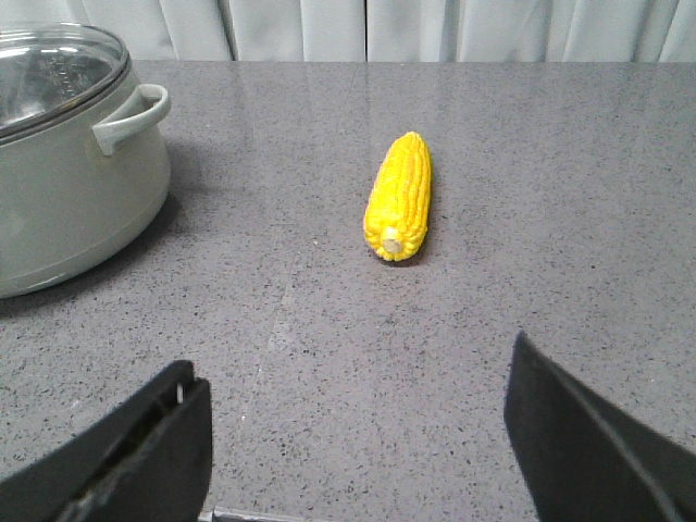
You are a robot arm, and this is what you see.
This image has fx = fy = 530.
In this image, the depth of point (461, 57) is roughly 0.740 metres.
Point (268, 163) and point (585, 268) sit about 0.324 metres from each other.
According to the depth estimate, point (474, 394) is 0.338 metres from the camera.
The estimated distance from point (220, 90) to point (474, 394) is 0.539 metres.
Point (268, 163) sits 0.566 metres from the camera.
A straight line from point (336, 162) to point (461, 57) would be 0.301 metres long.
